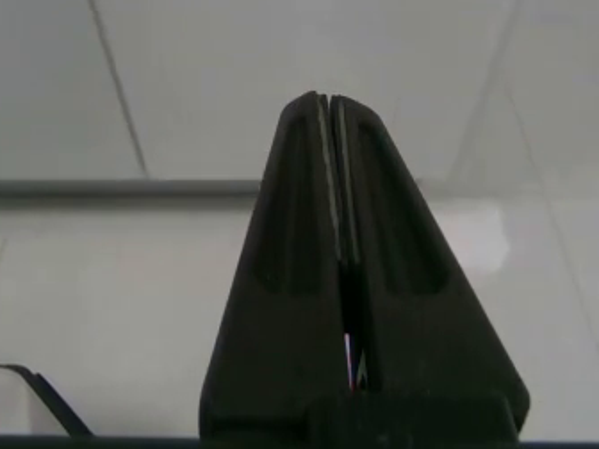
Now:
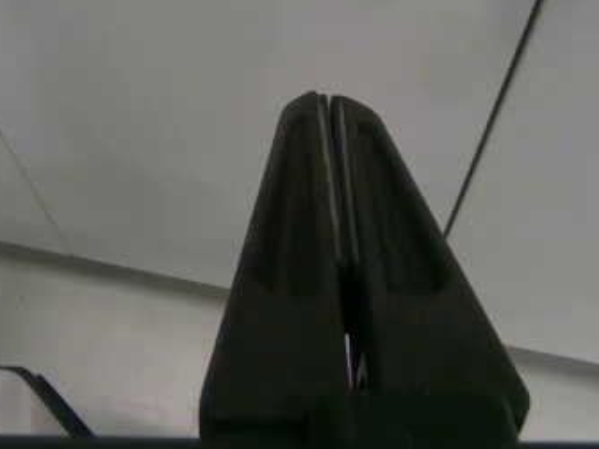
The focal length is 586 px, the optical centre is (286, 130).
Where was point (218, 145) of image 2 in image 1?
out of view
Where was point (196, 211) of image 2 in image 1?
out of view
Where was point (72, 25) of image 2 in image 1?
out of view
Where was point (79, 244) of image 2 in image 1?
out of view
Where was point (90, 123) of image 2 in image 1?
out of view
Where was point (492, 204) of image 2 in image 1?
[142, 39]
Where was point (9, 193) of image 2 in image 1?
out of view
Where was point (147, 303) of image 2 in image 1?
out of view
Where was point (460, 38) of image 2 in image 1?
out of view
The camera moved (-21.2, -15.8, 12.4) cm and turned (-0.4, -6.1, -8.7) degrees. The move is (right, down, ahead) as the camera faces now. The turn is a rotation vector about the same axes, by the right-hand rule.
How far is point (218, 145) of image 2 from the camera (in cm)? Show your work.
In image 1: out of view, so can't triangulate
Estimated depth: about 43.6 cm
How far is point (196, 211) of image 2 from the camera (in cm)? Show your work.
In image 1: out of view, so can't triangulate
Estimated depth: about 51.6 cm
